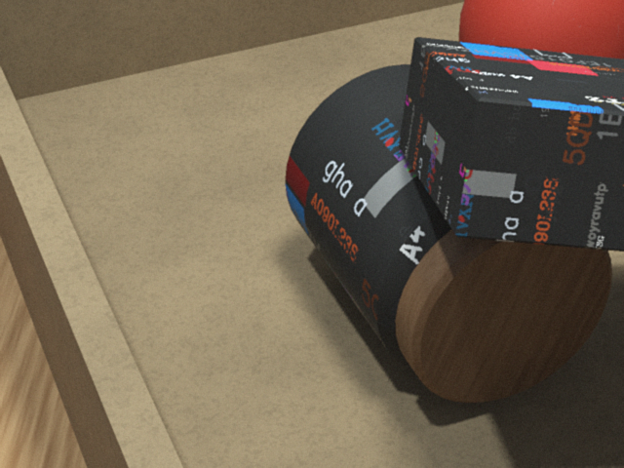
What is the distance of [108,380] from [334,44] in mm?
320

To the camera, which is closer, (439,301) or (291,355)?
(439,301)

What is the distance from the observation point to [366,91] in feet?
1.411

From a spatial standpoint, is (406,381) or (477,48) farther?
(406,381)

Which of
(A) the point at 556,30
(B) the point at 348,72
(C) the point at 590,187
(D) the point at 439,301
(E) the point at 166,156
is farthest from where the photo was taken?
(B) the point at 348,72

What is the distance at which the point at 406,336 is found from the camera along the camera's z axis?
0.385 m

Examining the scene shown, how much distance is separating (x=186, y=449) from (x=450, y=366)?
87 millimetres

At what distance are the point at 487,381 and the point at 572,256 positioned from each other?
0.049 meters

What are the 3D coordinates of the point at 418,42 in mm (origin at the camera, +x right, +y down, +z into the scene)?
(32, -58, 386)

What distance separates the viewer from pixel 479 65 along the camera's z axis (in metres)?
0.354

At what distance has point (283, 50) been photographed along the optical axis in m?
0.607

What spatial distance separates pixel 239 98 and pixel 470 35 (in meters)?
0.111

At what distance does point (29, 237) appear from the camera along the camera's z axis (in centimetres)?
38.6

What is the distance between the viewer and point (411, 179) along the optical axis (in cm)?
39.3

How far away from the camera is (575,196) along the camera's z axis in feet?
1.046

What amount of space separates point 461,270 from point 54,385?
150mm

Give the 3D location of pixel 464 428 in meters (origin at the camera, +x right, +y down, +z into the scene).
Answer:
(0.049, 0.062, 0.407)

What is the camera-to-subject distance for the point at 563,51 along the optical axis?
0.503 m

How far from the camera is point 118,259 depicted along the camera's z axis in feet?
1.576

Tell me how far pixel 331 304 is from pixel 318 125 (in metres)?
0.067

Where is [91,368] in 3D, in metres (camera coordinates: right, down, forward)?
(-0.057, 0.034, 0.328)

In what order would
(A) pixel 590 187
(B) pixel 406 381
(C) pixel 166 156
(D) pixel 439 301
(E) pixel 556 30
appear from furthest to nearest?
(C) pixel 166 156, (E) pixel 556 30, (B) pixel 406 381, (D) pixel 439 301, (A) pixel 590 187
